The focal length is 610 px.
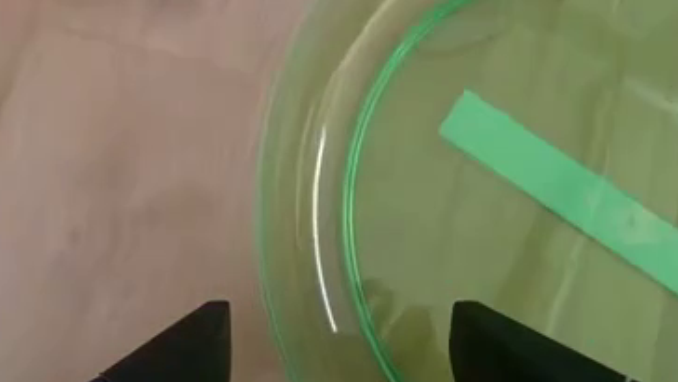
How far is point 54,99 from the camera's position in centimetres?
11.8

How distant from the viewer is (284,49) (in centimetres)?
12.7

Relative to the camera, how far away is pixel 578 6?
0.138m

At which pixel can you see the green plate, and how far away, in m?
(583,246), 0.127 m

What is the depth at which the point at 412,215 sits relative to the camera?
0.123 meters

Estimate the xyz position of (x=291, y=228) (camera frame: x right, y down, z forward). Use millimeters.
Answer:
(-10, 7, 119)

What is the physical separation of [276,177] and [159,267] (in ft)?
0.095

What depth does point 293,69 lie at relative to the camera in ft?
0.413

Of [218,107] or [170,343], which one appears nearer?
[170,343]

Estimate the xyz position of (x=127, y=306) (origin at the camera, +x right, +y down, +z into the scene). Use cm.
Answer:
(-4.0, 2.2, 11.1)

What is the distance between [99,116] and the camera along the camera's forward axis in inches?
4.65

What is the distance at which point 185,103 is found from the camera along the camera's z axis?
4.77 inches

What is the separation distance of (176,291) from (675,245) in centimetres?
10.2

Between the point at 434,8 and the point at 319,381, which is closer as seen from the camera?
the point at 319,381

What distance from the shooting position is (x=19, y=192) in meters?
0.113

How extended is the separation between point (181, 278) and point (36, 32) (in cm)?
5.9

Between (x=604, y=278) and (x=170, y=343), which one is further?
(x=604, y=278)

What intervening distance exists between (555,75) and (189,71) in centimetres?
7.7
